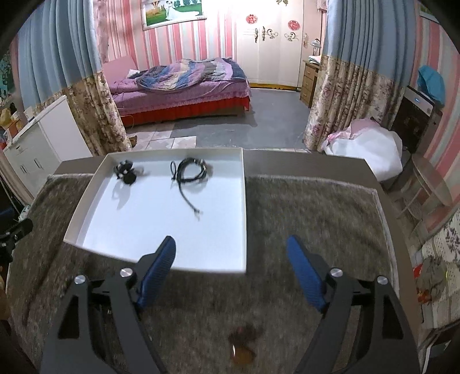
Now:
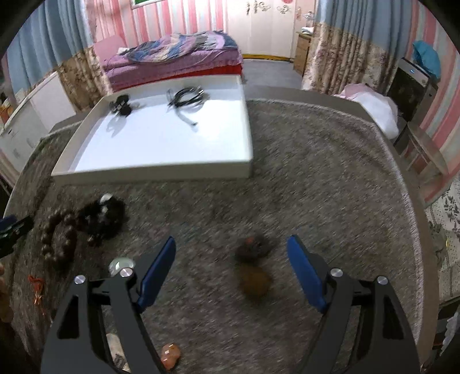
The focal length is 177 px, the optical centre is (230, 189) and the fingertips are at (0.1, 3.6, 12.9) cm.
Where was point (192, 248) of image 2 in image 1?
[195, 330]
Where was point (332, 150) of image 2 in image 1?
[327, 238]
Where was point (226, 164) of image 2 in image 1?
[224, 272]
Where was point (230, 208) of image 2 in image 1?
[226, 301]
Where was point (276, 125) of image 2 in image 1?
[276, 211]
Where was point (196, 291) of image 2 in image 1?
[198, 360]
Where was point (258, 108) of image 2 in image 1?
[260, 188]
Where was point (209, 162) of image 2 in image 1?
[209, 271]
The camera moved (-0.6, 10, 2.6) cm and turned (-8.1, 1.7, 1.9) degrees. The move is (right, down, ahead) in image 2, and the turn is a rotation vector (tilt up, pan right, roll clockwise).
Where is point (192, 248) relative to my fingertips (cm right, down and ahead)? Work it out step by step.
In image 1: (195, 330)
Lens distortion: too large to triangulate
Depth by eye ~ 17.0 cm
Right of the camera ~ -3.8 cm
Down from the camera ~ 6.0 cm
Offset = (right, down, depth) - fingertips = (-3.8, 6.0, 17.0) - (0.1, 3.6, 12.9) = (-3.9, 2.4, 4.1) cm
Would closing now pinch that exact spot? no
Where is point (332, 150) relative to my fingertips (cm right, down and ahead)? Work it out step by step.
In image 1: (327, 238)
Lens distortion: too large to triangulate
Depth by eye ~ 24.4 cm
Right of the camera ~ 16.2 cm
Down from the camera ~ -6.1 cm
Offset = (right, down, depth) - fingertips = (16.2, -6.1, 24.4) - (0.1, 3.6, 12.9) = (16.1, -9.7, 11.5) cm
Would closing now pinch that exact spot? no
